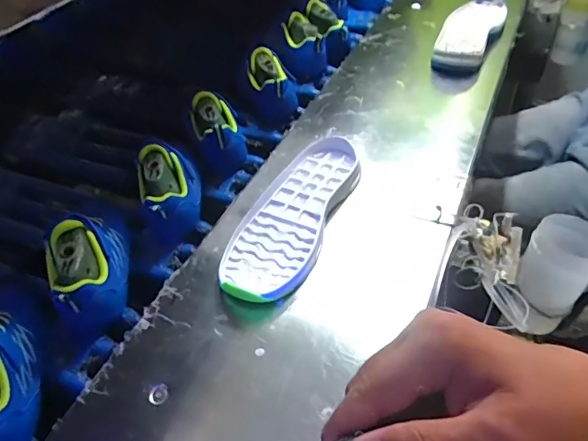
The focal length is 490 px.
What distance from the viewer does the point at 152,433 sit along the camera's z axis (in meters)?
0.382

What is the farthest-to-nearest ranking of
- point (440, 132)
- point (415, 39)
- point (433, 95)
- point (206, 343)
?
point (415, 39)
point (433, 95)
point (440, 132)
point (206, 343)

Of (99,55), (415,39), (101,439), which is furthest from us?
(99,55)

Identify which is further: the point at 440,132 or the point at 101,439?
the point at 440,132

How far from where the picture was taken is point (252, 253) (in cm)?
49.1

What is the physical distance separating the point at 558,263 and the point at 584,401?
0.318m

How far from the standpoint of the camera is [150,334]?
1.444 feet

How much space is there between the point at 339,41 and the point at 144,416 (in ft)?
2.209

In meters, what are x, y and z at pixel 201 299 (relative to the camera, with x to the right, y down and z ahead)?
(-0.087, 0.075, 0.460)

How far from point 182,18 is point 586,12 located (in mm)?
779

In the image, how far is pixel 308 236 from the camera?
499mm

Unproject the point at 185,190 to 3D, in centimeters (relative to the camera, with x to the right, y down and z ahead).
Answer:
(-12.5, -3.5, 55.9)

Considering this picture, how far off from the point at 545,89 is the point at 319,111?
0.733 m

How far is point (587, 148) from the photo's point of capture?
2.529ft

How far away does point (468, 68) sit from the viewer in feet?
2.340

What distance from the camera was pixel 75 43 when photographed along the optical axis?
2.955ft

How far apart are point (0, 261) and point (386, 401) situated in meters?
0.504

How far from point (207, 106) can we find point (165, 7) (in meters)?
0.360

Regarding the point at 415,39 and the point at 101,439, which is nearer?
the point at 101,439

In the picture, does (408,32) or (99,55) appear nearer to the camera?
(408,32)

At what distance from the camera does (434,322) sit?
0.232 metres

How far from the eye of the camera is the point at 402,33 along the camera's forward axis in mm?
823

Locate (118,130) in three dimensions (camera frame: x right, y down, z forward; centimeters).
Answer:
(-28.0, -14.3, 77.6)
